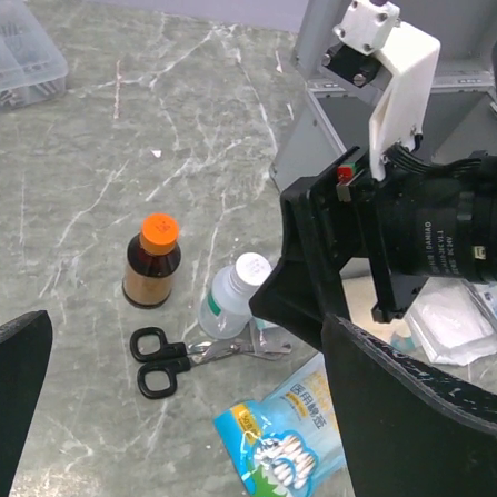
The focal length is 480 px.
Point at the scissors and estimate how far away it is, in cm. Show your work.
Position in the image: (175, 358)
Edges: (141, 365), (250, 341)
Size in pixels = √((250 - 141)² + (365 - 341)²) = 112 px
Physical size ≈ 10.2 cm
Depth = focal length · physical size / size in pixels = 480 · 10.2 / 112 = 43.7 cm
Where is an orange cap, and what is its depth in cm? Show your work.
Position in the image: (161, 228)
Edges: (159, 214), (159, 255)
Size in pixels = 255 - 214 = 41 px
Physical size ≈ 3.2 cm
Depth = focal length · physical size / size in pixels = 480 · 3.2 / 41 = 37.5 cm
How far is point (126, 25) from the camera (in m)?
0.643
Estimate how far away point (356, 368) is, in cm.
11.6
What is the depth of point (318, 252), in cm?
23.6
